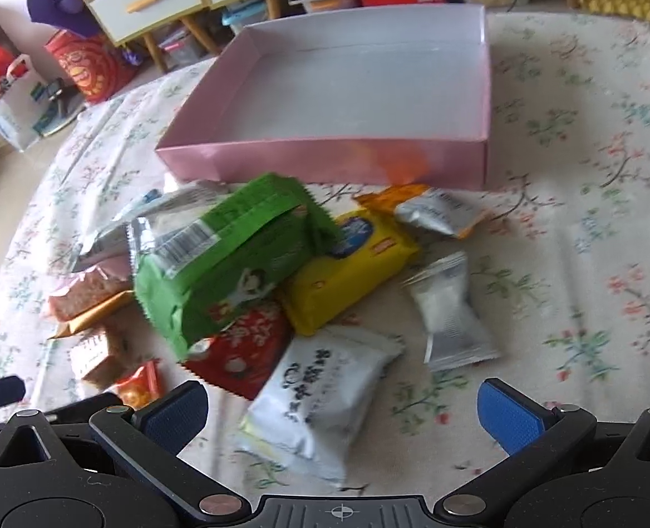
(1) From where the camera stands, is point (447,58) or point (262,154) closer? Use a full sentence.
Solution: Between point (447,58) and point (262,154), the one closer to the camera is point (262,154).
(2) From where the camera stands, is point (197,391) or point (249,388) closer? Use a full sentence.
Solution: Between point (197,391) and point (249,388), the one closer to the camera is point (197,391).
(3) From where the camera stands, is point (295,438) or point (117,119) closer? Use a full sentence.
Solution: Between point (295,438) and point (117,119), the one closer to the camera is point (295,438).
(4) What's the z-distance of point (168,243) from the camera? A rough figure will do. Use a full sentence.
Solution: Judging by eye, point (168,243) is 195mm from the camera.
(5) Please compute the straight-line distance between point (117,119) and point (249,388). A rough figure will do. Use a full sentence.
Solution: The distance separating point (117,119) and point (249,388) is roughly 433mm.
